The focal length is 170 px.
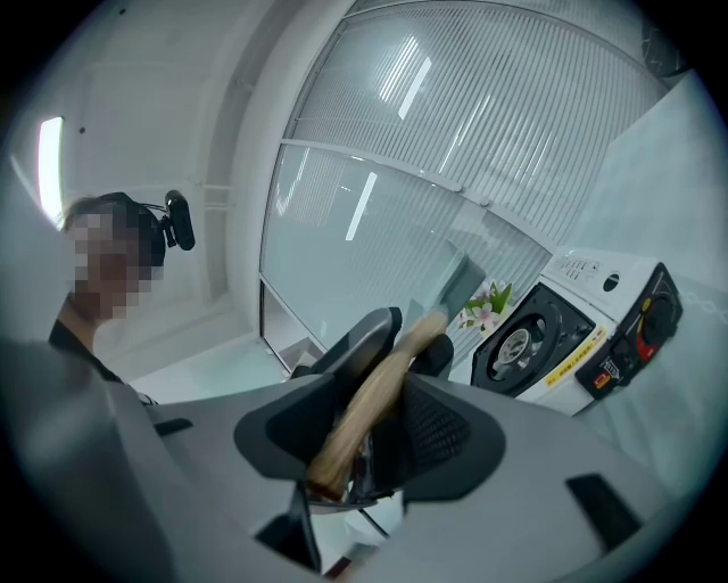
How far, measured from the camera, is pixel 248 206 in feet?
4.362

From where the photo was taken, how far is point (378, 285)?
2.486ft

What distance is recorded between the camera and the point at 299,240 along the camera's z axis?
100.9 centimetres

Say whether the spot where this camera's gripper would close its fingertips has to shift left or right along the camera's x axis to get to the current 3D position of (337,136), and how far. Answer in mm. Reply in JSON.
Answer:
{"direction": "left", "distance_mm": 142}

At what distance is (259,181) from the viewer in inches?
44.86

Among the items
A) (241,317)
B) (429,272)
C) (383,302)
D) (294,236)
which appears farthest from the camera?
(241,317)

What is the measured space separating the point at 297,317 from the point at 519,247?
52.15 inches

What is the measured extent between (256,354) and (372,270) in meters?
1.855

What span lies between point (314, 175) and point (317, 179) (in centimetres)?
4.0

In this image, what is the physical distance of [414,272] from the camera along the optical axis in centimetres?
64.9

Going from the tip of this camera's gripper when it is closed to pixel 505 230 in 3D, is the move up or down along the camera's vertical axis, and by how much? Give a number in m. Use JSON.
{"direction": "up", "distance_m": 0.234}

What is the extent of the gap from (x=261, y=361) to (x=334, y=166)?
2.028 metres

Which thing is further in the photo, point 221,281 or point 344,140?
point 221,281

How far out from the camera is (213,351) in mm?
1510

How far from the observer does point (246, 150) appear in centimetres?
122.8

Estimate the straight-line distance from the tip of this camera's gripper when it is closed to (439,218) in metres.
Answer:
0.589

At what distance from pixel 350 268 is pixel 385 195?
366 mm

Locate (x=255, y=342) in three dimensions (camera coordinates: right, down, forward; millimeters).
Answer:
(-1382, 660, 1850)

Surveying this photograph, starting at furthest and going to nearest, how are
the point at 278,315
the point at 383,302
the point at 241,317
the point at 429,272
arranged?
the point at 241,317 > the point at 278,315 > the point at 383,302 > the point at 429,272

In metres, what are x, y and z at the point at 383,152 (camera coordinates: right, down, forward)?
(0.068, -0.553, 0.583)

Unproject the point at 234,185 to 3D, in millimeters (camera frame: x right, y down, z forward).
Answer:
(-1503, -1181, 1483)

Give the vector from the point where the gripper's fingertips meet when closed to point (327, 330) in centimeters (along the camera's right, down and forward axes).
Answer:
(-24.7, 21.3, 94.6)

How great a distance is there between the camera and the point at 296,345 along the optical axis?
2.150 metres

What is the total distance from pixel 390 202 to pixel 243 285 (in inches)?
76.64

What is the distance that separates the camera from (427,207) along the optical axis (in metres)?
0.558

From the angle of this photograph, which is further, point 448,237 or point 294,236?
point 294,236
